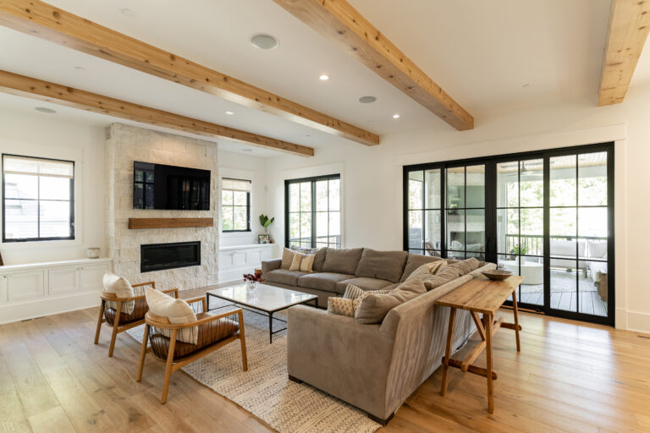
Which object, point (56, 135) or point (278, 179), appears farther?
point (278, 179)

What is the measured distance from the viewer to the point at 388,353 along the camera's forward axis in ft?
6.66

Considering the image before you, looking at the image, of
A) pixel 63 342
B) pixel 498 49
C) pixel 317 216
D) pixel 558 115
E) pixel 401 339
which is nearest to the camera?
pixel 401 339

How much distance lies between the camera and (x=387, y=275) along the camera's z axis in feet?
15.4

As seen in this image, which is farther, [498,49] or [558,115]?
[558,115]

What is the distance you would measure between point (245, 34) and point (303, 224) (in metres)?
5.07

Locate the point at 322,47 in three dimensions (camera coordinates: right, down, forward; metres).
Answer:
(-0.02, -1.50, 2.83)

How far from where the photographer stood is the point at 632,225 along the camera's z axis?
12.5 feet

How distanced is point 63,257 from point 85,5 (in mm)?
4229

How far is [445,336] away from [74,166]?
5920 mm

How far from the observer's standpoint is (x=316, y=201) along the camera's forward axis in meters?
7.15

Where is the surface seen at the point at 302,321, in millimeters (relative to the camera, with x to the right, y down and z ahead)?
(-176, 827, 2490)

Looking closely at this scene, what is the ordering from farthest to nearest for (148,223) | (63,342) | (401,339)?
(148,223) > (63,342) > (401,339)

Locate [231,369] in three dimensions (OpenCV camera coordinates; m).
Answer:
(-0.85, 1.39, 2.87)

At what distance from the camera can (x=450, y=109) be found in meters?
3.98

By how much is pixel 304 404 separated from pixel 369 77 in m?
3.16

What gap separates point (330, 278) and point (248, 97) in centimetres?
269

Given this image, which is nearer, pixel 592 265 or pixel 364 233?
pixel 592 265

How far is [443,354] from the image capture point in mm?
2844

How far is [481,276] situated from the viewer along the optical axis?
3363 mm

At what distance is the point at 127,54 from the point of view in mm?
2611

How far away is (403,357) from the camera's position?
2.16m

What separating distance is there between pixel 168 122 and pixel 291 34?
280 cm
